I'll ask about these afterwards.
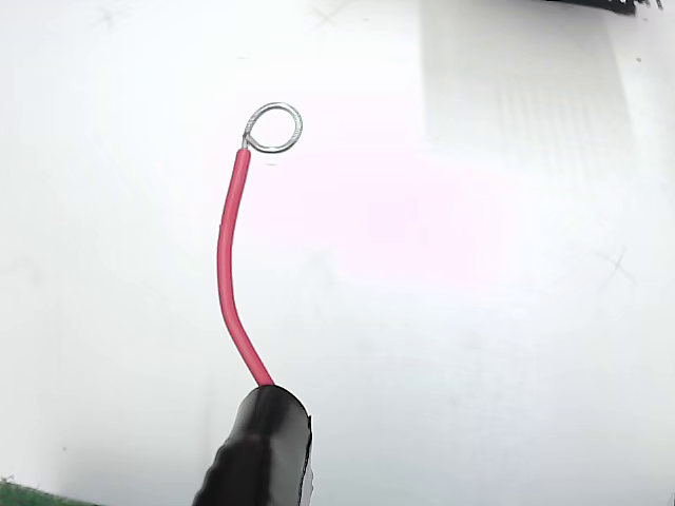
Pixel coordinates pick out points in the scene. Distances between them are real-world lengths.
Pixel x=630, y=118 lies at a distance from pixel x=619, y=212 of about 4.8cm.
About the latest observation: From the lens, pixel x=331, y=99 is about 28.3cm away.
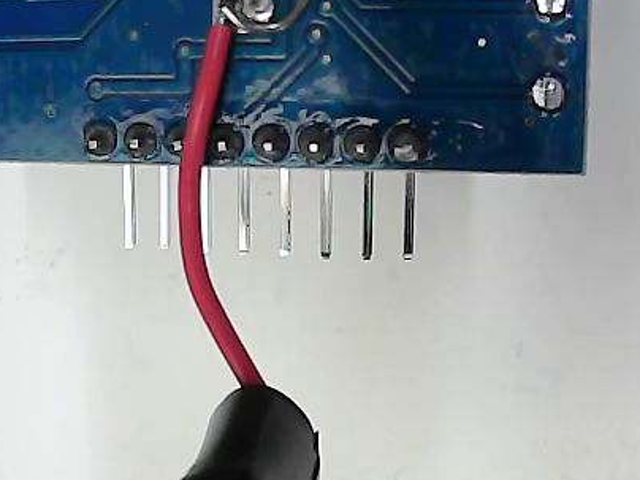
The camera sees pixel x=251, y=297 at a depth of 21.7cm.
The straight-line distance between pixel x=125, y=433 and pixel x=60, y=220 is 4.7cm.
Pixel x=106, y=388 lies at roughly 22.5cm from the camera.
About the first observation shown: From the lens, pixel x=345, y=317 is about 24.4cm away.
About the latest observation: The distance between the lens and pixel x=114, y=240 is 21.8cm.
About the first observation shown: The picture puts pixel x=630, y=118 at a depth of 28.3cm.
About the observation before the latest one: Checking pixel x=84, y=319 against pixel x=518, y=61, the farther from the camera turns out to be pixel x=518, y=61.
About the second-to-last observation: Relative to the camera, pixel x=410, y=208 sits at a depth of 26.2cm.
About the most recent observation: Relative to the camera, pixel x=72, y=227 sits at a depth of 21.8cm.
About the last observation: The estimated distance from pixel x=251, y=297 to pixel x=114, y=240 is 3.0cm.
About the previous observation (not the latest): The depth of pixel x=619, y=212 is 26.3cm.
